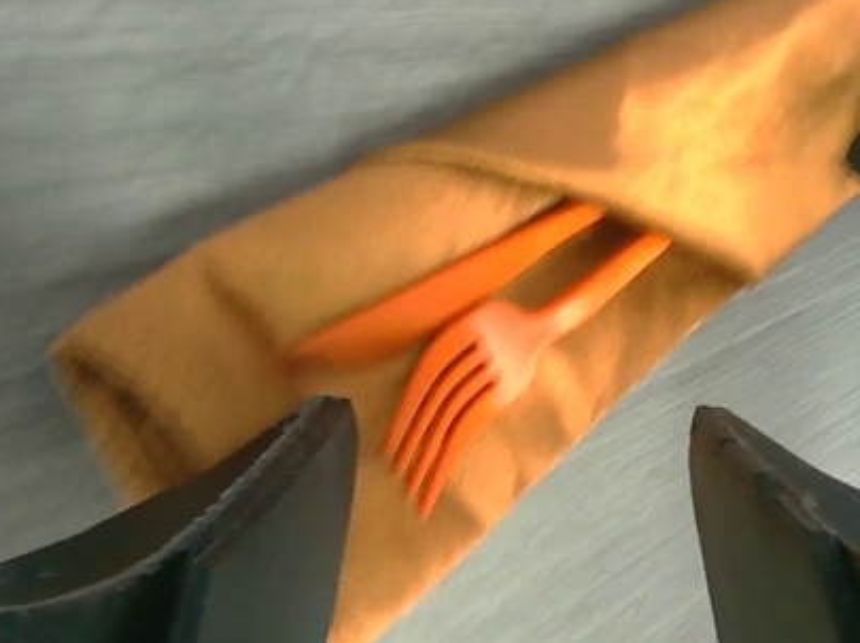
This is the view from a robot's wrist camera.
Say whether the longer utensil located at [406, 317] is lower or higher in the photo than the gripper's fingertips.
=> Higher.
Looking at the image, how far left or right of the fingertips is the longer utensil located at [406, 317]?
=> Left by 2 cm.
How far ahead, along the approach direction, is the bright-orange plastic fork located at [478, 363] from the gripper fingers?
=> Approx. 2 cm.
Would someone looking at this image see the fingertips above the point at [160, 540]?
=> Yes.
